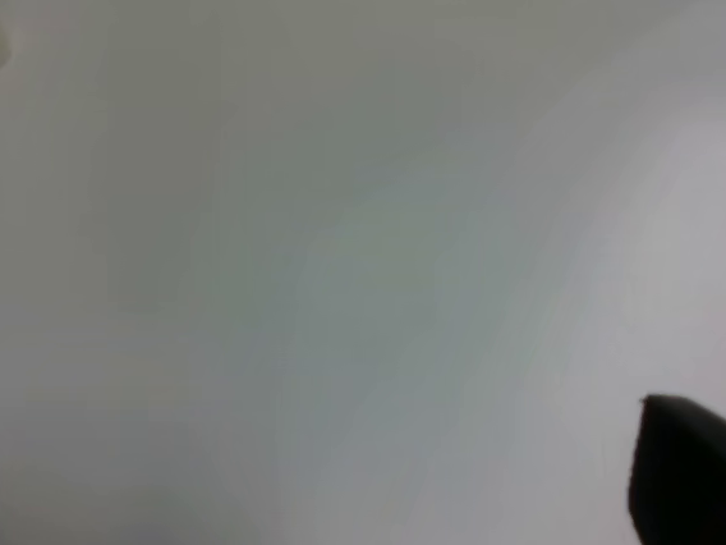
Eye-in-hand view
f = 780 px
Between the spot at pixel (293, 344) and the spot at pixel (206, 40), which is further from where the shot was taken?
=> the spot at pixel (206, 40)
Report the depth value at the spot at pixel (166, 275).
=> Around 0.442 m.
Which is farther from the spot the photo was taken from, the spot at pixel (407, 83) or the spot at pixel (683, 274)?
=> The more distant is the spot at pixel (407, 83).
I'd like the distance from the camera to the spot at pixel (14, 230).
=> About 0.455 m.
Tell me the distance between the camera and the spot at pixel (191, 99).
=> The spot at pixel (191, 99) sits about 0.528 m away.
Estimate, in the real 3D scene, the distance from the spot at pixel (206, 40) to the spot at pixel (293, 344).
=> Around 0.260 m, point to point.
